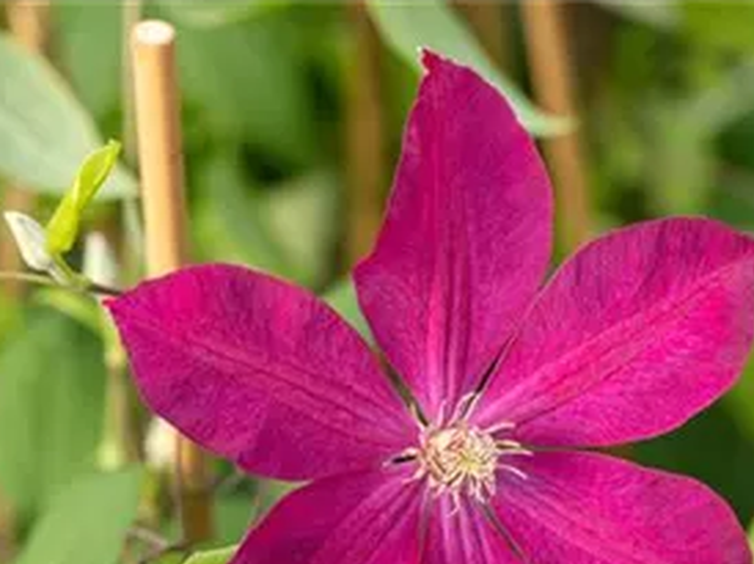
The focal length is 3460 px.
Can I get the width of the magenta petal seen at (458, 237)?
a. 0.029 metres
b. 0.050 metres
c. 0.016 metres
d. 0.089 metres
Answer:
a
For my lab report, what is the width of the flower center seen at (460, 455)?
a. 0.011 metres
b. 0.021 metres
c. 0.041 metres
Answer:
b
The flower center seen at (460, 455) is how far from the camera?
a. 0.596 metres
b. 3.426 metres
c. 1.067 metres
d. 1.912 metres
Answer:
a
